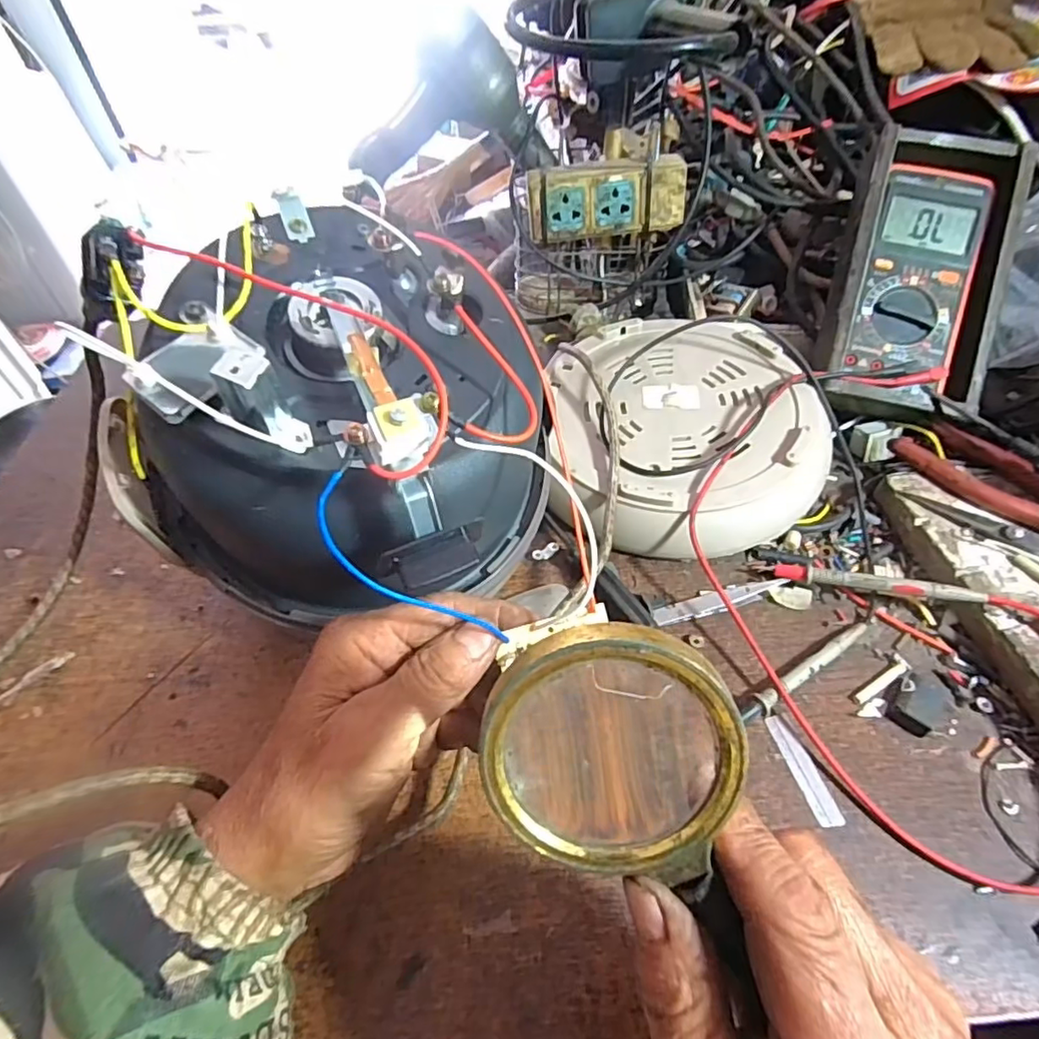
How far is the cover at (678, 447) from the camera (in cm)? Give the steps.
Edge pixels: (562, 436), (833, 436)
True span ≈ 20.0 cm
Span in the image = 833 - 562 = 271 px
Focal length ≈ 600 px
Distance from the camera = focal length · true span / span in the image = 600 · 20.0 / 271 = 44.3 cm
